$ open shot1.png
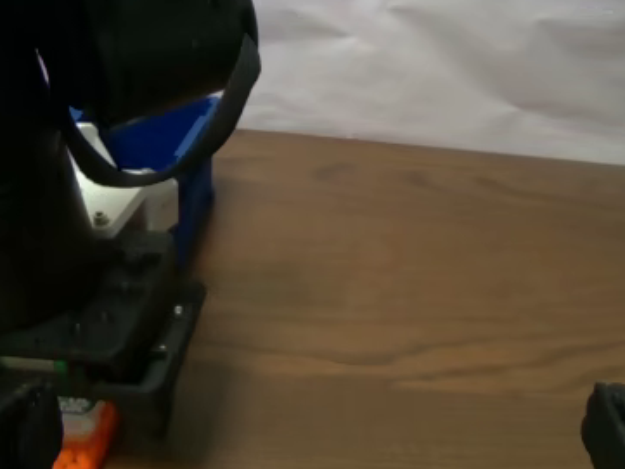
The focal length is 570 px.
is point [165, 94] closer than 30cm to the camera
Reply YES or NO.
YES.
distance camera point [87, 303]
21cm.
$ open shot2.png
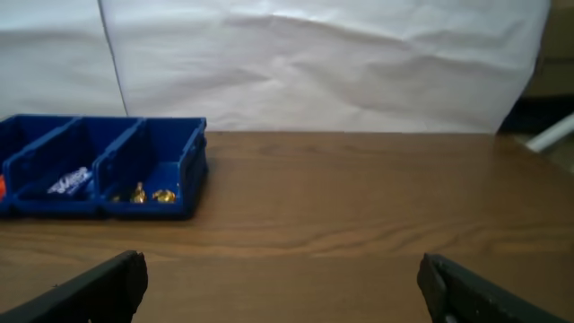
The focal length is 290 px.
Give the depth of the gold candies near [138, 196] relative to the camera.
40cm.
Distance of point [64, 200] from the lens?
37cm.
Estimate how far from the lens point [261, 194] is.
43cm.
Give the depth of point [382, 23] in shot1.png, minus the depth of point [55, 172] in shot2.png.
12cm.
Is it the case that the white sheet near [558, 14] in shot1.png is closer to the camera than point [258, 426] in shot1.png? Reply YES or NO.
NO.
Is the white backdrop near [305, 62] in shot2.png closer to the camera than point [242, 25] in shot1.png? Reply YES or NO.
NO.
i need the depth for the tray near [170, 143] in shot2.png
48cm.
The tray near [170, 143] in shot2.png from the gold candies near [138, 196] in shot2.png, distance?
11cm.
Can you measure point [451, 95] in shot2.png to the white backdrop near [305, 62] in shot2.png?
30cm.
